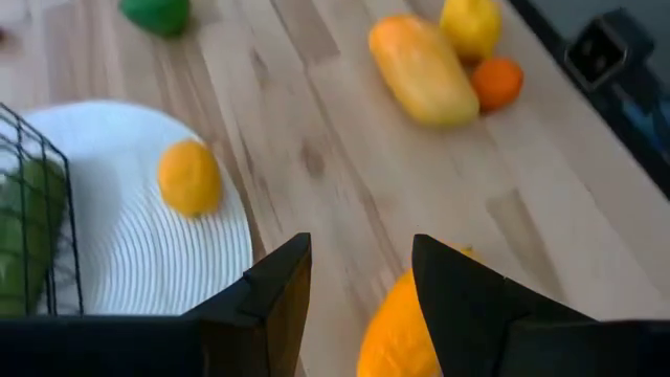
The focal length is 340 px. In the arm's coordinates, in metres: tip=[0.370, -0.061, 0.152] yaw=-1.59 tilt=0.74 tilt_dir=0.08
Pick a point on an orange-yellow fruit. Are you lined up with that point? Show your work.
Orange-yellow fruit: at (399, 355)
Spot straight below the gripper: (370, 296)
Offset right in the picture: about 0.015 m
Offset up in the picture: about -0.039 m
Picture right, in the arm's axes = (cos(yaw), sin(yaw)) = (cos(-1.59), sin(-1.59)) = (-0.019, -1.000)
Picture up, in the arm's axes = (-sin(yaw), cos(yaw)) = (1.000, -0.019)
Move = offset right * picture right + offset up * picture up = 0.015 * (-0.019, -1.000) + (-0.039) * (1.000, -0.019) = (-0.039, -0.014) m
Target = tip + move = (0.370, -0.061) + (-0.039, -0.014) = (0.331, -0.075) m
Length of the move = sqrt((-0.039)^2 + (-0.014)^2) = 0.041 m
Lined up (within 0.02 m)? 0.041 >= 0.02, so no
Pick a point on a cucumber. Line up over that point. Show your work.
Cucumber: at (43, 215)
Spot straight below the gripper: (370, 296)
Offset right in the picture: about -0.274 m
Offset up in the picture: about 0.066 m
Picture right, in the arm's axes = (cos(yaw), sin(yaw)) = (cos(-1.59), sin(-1.59)) = (-0.019, -1.000)
Picture up, in the arm's axes = (-sin(yaw), cos(yaw)) = (1.000, -0.019)
Move = offset right * picture right + offset up * picture up = -0.274 * (-0.019, -1.000) + 0.066 * (1.000, -0.019) = (0.071, 0.273) m
Target = tip + move = (0.370, -0.061) + (0.071, 0.273) = (0.441, 0.212) m
Length of the move = sqrt(0.071^2 + 0.273^2) = 0.282 m
Already lined up (within 0.02 m)? 0.282 >= 0.02, so no
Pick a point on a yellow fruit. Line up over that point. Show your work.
Yellow fruit: at (190, 176)
Spot straight below the gripper: (370, 296)
Offset right in the picture: about -0.135 m
Offset up in the picture: about 0.085 m
Picture right, in the arm's axes = (cos(yaw), sin(yaw)) = (cos(-1.59), sin(-1.59)) = (-0.019, -1.000)
Picture up, in the arm's axes = (-sin(yaw), cos(yaw)) = (1.000, -0.019)
Move = offset right * picture right + offset up * picture up = -0.135 * (-0.019, -1.000) + 0.085 * (1.000, -0.019) = (0.088, 0.133) m
Target = tip + move = (0.370, -0.061) + (0.088, 0.133) = (0.458, 0.072) m
Length of the move = sqrt(0.088^2 + 0.133^2) = 0.159 m
Already lined up (within 0.02 m)? 0.159 >= 0.02, so no
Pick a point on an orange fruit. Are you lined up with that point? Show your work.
Orange fruit: at (496, 79)
Spot straight below the gripper: (370, 296)
Offset right in the picture: about 0.112 m
Offset up in the picture: about 0.169 m
Picture right, in the arm's axes = (cos(yaw), sin(yaw)) = (cos(-1.59), sin(-1.59)) = (-0.019, -1.000)
Picture up, in the arm's axes = (-sin(yaw), cos(yaw)) = (1.000, -0.019)
Move = offset right * picture right + offset up * picture up = 0.112 * (-0.019, -1.000) + 0.169 * (1.000, -0.019) = (0.167, -0.115) m
Target = tip + move = (0.370, -0.061) + (0.167, -0.115) = (0.537, -0.176) m
Length of the move = sqrt(0.167^2 + (-0.115)^2) = 0.203 m
Lined up (within 0.02 m)? 0.203 >= 0.02, so no
